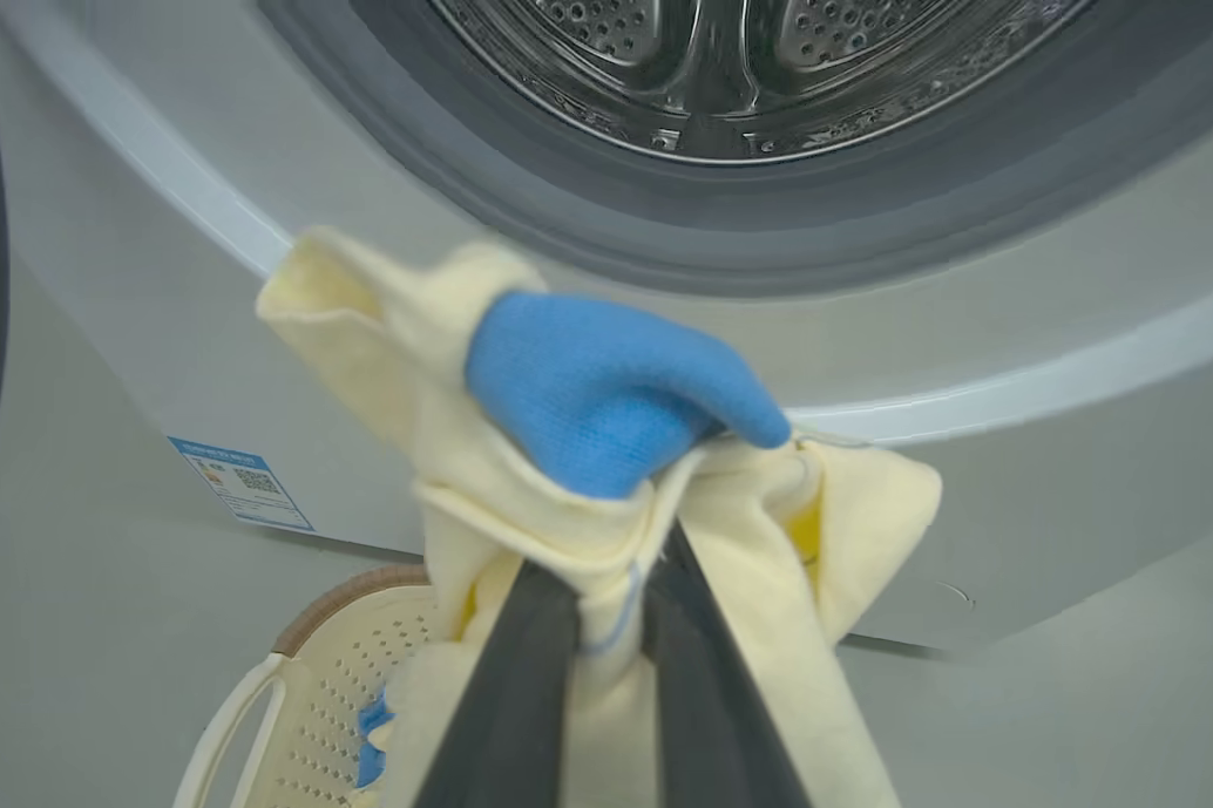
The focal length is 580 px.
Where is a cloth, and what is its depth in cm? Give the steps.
Location: (611, 398)
Edge pixels: (590, 497), (655, 317)
Size in pixels = √((655 − 590)² + (497 − 317)²) = 191 px
Physical size ≈ 2.8 cm
Distance from the camera = focal length × physical size ÷ size in pixels = 580 × 2.8 ÷ 191 = 8.5 cm
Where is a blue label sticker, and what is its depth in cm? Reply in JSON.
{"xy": [242, 482], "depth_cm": 38.5}
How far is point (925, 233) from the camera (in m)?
0.192
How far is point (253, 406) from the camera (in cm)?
31.0
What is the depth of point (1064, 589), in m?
0.328
